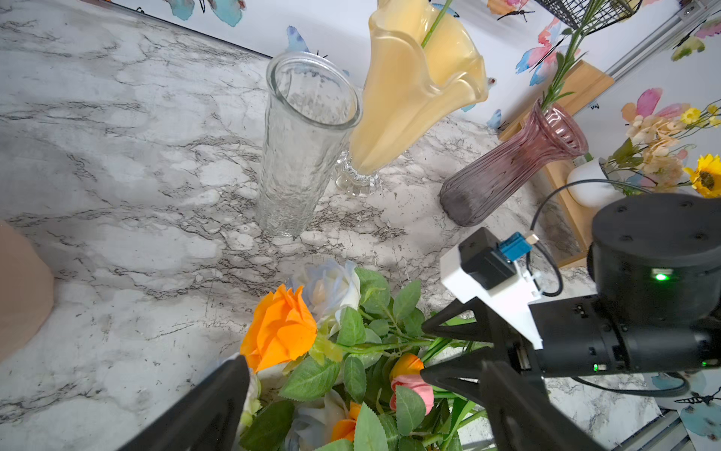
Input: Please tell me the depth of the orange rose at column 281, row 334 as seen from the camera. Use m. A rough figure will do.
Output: 0.20 m
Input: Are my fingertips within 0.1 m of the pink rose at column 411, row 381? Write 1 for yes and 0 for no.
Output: 0
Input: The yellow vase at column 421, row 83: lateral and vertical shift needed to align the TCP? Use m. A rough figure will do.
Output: Right: 0.05 m, then up: 0.10 m
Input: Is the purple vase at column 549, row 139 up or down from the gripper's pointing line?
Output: Up
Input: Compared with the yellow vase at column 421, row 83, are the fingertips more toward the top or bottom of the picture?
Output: Bottom
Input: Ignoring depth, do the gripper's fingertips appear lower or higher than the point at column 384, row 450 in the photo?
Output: Higher
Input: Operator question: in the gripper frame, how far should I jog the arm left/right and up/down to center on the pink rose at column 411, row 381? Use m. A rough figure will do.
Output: Right: 0.04 m, then down: 0.13 m
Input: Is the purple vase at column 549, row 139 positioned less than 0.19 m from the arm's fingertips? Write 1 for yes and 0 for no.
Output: 0
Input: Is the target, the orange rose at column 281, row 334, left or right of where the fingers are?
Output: Left
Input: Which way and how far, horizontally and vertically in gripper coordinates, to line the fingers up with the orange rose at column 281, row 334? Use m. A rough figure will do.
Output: Left: 0.06 m, then down: 0.07 m
